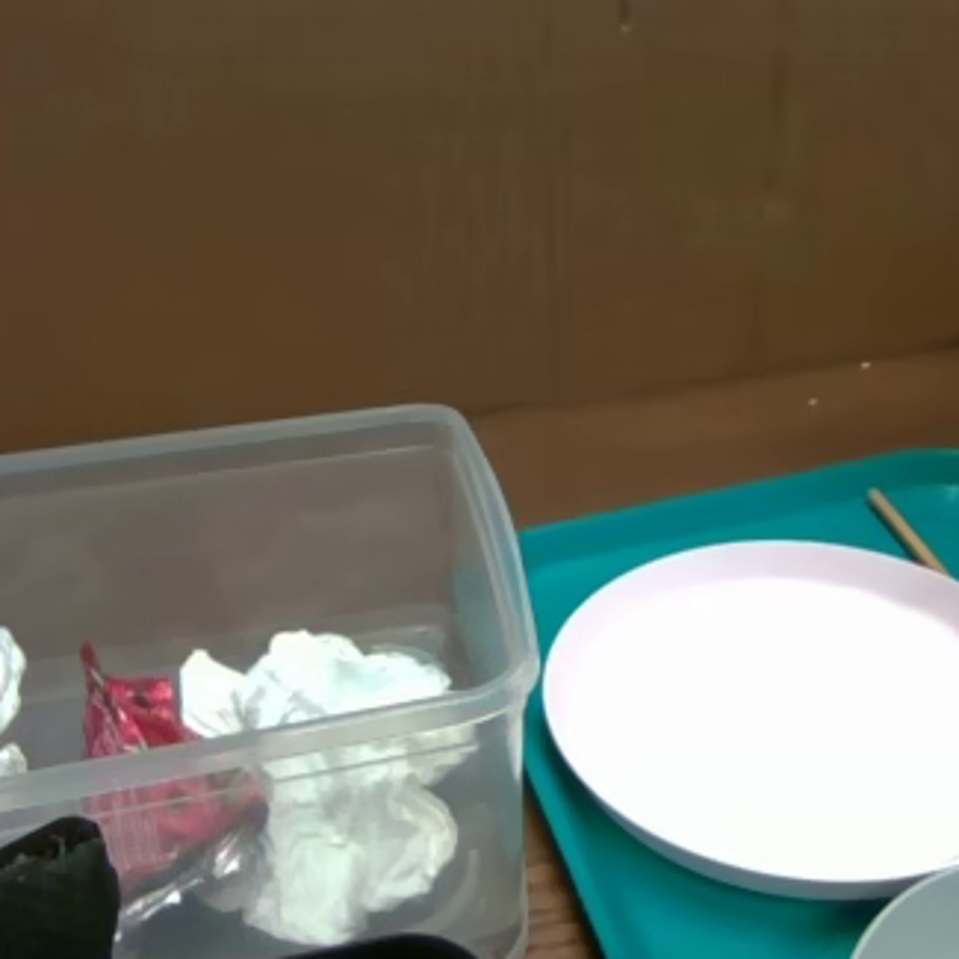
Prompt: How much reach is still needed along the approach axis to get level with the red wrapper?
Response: roughly 10.0 centimetres

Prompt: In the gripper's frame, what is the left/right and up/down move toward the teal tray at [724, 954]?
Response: right: 4.3 centimetres / down: 15.6 centimetres

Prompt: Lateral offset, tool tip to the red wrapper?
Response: left: 9.5 centimetres

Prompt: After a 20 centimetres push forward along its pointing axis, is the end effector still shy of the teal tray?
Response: no

